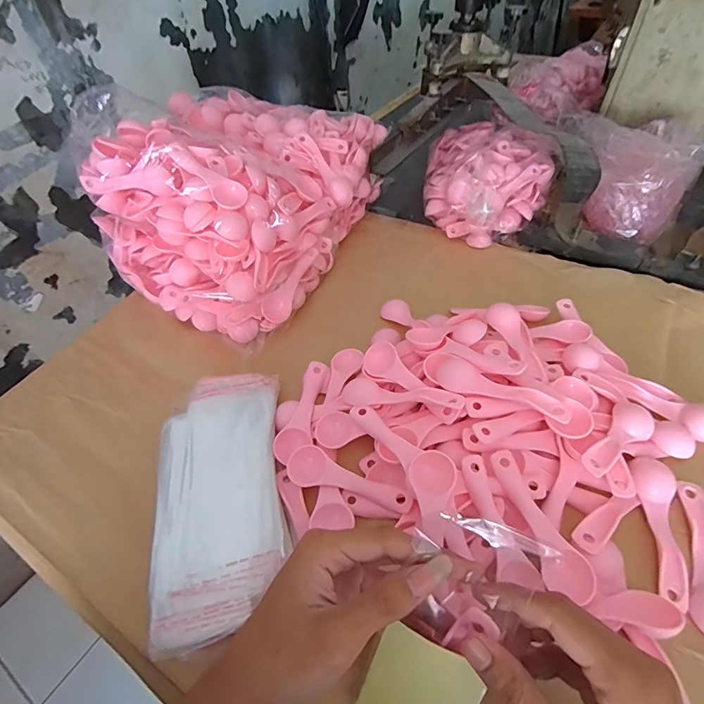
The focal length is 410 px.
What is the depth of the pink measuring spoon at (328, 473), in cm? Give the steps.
Edges: (291, 454), (404, 513)
Real span across the line of sight: about 10.9 cm
Apparent span = sqrt((404 - 291)^2 + (513 - 454)^2) = 127 px
Distance = focal length * real span / apparent span = 410 * 10.9 / 127 = 35.2 cm
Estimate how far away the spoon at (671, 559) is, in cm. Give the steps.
Edges: (647, 457), (683, 614)
Real span across the line of sight: about 12.4 cm
Apparent span = sqrt((683 - 647)^2 + (614 - 457)^2) = 161 px
Distance = focal length * real span / apparent span = 410 * 12.4 / 161 = 31.6 cm
